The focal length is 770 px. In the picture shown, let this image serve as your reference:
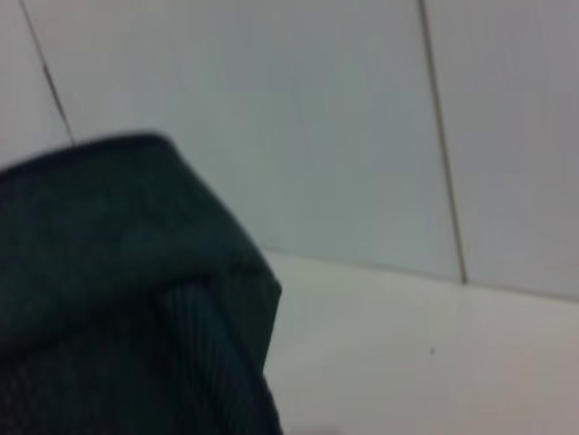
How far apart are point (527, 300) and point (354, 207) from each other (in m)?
0.115

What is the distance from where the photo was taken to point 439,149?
423 millimetres

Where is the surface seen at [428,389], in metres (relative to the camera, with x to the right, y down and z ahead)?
(0.069, 0.085, 0.385)

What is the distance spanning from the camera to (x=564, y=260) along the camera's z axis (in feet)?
1.341

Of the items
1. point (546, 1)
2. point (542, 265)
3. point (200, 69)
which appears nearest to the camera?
point (546, 1)

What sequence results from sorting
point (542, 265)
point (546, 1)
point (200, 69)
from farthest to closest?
point (200, 69), point (542, 265), point (546, 1)

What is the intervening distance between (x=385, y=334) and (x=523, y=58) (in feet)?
0.540

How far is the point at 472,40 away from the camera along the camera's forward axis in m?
0.383

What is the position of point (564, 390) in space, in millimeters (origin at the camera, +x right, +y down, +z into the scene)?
(127, 81, 365)

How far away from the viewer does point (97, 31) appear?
1.851 feet

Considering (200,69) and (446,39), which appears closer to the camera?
(446,39)

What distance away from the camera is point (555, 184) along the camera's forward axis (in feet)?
1.284

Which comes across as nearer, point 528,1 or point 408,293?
point 528,1

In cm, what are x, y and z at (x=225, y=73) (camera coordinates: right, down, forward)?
(-4.1, -9.3, 50.1)

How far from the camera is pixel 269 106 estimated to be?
49.0 centimetres

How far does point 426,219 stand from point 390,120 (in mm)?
62

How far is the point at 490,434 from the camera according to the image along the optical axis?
0.349 meters

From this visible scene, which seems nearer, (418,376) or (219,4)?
(418,376)

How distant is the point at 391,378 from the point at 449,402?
3.6cm

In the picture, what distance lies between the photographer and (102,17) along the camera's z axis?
55.4cm

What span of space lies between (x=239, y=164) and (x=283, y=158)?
4.3cm

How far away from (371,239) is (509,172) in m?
0.110

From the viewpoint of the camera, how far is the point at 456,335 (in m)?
0.422
